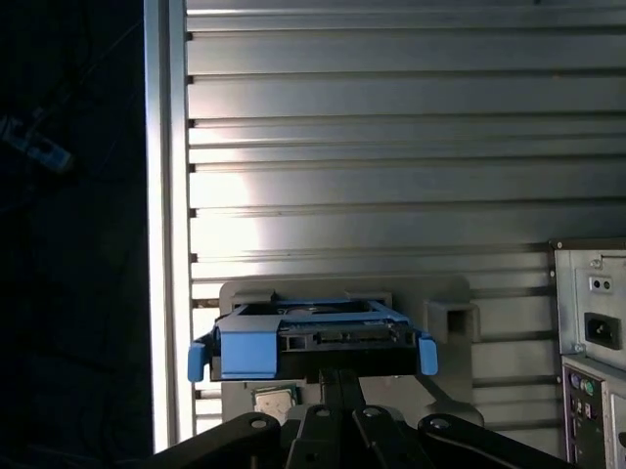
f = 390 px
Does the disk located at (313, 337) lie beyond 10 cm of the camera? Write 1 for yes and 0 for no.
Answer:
1
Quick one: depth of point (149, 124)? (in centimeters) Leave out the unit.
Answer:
33.9
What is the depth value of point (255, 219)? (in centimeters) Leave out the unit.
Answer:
34.2
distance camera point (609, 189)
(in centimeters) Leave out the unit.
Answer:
35.1
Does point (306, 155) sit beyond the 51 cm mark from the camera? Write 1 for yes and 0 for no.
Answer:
0
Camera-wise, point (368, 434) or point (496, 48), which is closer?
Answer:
point (368, 434)
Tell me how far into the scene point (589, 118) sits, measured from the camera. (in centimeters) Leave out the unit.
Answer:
35.2
